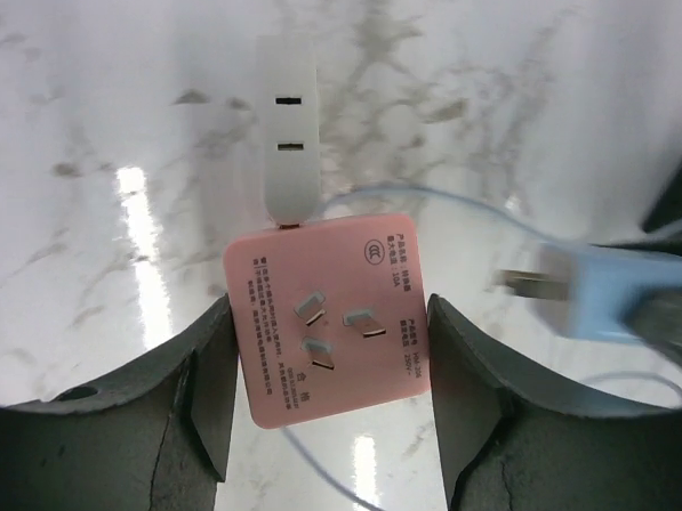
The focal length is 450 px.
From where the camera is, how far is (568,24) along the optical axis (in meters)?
0.240

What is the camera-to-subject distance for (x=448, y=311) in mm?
129

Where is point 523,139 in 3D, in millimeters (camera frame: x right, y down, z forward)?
(102, -65, 249)

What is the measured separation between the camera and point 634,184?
0.277 metres

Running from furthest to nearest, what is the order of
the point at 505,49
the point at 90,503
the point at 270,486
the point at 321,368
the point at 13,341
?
1. the point at 270,486
2. the point at 505,49
3. the point at 13,341
4. the point at 321,368
5. the point at 90,503

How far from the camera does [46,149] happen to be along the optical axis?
0.622 feet

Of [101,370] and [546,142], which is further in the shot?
[546,142]

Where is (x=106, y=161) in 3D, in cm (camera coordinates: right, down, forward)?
(-10.4, -4.2, 19.7)

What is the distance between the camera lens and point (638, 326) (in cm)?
12.4

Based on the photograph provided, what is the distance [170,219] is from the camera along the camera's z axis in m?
0.210

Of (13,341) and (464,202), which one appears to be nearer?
(13,341)

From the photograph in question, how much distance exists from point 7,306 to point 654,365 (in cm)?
40.2

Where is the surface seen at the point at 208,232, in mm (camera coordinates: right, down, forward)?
(-64, -11, 216)

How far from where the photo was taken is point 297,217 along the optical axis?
13.1 cm

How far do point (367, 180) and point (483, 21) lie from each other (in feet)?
0.332

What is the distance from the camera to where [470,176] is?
0.806 ft

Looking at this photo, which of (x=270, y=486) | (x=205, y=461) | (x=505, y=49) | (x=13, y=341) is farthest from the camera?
(x=270, y=486)

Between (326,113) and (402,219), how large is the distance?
101 mm

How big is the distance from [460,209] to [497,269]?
46mm

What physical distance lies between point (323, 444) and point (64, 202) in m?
0.187

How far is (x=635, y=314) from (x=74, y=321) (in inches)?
8.88

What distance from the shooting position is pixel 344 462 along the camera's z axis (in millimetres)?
270

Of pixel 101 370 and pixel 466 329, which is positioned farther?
pixel 101 370
